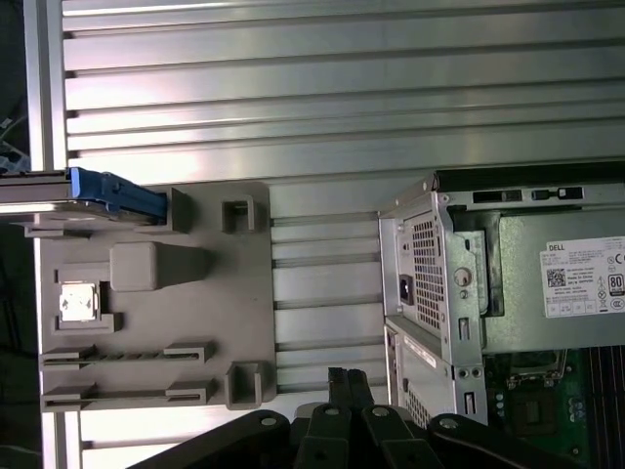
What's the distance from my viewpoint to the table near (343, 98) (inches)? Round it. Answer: Around 15 in.
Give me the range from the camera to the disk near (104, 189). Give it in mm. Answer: Around 224 mm.
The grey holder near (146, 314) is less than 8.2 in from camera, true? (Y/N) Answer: N.
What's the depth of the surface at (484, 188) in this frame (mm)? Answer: Around 207 mm.
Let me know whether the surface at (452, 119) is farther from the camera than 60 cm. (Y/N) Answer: N.
